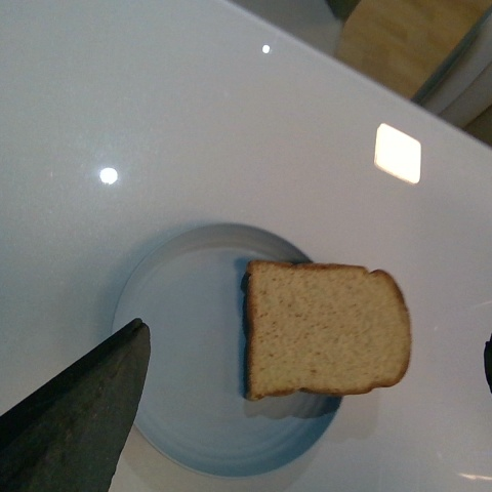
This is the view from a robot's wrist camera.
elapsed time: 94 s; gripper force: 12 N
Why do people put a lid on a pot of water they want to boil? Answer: A lid traps heat and steam, so the water boils sooner.
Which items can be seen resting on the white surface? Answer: A plate and sliced bread.
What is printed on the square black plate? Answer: The plate is actually round and pale blue-grey, and no print can be seen on it.
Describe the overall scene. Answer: A brown-crusted piece of bread sits partly over the edge of a round, pale plate on a glossy white surface. Bright lights reflect off the surface, and a dark gripper finger reaches in from the lower left. Some wood-coloured flooring shows in the top right corner.
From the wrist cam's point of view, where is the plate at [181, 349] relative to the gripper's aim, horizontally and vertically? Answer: 85mm to the left and 159mm down
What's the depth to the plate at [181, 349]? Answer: 323mm
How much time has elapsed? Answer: The elapsed time is 94 seconds.
